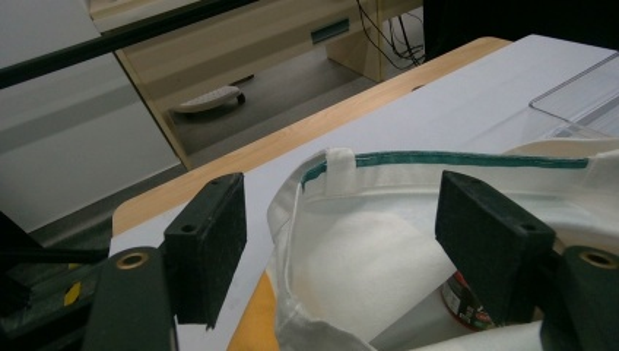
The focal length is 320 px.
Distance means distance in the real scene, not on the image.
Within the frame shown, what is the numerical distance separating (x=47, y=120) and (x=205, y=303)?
1.426 meters

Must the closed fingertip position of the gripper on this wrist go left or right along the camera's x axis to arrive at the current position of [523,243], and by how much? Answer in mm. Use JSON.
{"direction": "right", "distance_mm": 35}

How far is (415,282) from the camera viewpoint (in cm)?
19.5

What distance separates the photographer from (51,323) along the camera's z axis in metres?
0.059

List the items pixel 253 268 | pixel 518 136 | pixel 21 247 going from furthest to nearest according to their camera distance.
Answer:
1. pixel 21 247
2. pixel 518 136
3. pixel 253 268

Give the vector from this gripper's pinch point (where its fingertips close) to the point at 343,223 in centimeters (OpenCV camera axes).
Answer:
(1.4, 2.6, 11.2)

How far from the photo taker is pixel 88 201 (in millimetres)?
1344

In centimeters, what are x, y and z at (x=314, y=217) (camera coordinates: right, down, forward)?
(0.3, 2.9, 22.1)

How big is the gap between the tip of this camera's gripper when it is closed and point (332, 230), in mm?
114

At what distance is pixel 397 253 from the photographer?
0.207 metres

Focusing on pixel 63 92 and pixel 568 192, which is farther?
pixel 63 92

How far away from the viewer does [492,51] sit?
0.603 m

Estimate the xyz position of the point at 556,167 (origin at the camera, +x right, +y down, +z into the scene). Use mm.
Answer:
(161, -5, 205)

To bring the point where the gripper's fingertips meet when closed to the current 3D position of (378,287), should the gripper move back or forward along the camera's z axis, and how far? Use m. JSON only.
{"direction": "forward", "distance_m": 0.085}

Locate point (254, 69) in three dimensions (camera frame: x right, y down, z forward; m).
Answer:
(-0.247, -0.473, 1.414)

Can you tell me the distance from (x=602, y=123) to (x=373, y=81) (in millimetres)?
1479

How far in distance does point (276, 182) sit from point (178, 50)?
1059mm

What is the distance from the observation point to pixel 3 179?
115.8 cm

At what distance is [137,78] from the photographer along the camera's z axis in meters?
1.219

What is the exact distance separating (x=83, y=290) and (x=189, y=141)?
84.8cm

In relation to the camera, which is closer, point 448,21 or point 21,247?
point 21,247

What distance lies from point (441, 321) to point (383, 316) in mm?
100

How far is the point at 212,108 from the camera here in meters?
1.923

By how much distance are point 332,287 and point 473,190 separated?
13.7 cm

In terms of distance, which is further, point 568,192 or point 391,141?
point 391,141

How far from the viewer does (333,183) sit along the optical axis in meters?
0.220

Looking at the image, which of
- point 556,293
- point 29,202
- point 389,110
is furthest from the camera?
point 29,202
